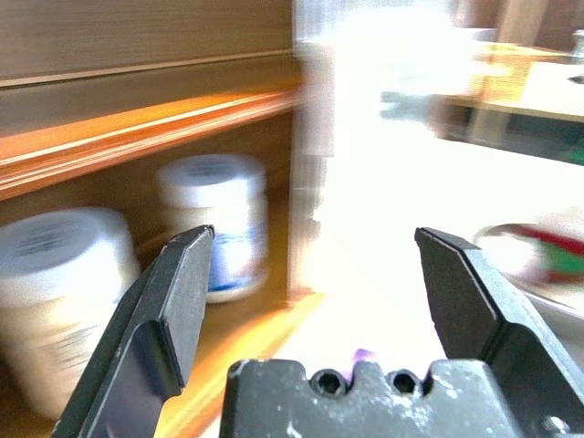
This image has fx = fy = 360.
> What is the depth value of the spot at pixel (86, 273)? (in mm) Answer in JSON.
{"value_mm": 158}
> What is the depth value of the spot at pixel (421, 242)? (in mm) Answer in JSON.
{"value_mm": 109}
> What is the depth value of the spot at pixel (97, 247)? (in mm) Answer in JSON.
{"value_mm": 165}
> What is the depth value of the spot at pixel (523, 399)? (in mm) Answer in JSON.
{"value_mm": 68}
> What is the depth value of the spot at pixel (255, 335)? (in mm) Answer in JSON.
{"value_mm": 239}
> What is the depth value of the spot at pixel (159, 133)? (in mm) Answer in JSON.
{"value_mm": 150}
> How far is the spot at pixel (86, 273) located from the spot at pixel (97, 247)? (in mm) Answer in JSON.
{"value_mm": 13}
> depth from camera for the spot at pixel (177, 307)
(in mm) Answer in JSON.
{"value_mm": 75}
